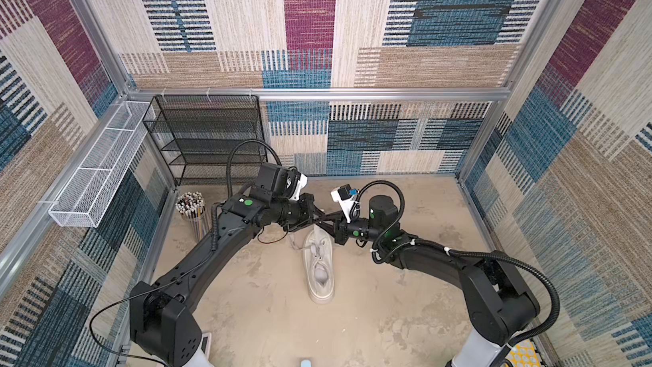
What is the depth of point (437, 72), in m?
0.933
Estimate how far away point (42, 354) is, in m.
0.653
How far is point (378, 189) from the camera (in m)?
0.738
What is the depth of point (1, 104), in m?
0.567
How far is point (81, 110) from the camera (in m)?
0.776
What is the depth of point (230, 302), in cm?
90.6
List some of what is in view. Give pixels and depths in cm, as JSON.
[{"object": "clear tube of coloured pencils", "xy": [187, 203], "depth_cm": 90.6}, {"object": "black wire mesh shelf", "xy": [197, 137], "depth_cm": 109.9}, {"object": "white wire mesh basket", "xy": [87, 193], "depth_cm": 73.0}]
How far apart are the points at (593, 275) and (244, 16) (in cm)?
106.3
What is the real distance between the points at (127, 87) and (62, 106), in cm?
24.3
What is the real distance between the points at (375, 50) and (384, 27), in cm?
6.2
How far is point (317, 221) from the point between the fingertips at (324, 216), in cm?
4.7
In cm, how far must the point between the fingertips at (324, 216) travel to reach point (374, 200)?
13.4
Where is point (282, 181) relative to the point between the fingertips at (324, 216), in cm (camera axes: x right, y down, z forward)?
-9.7, -7.9, -14.5
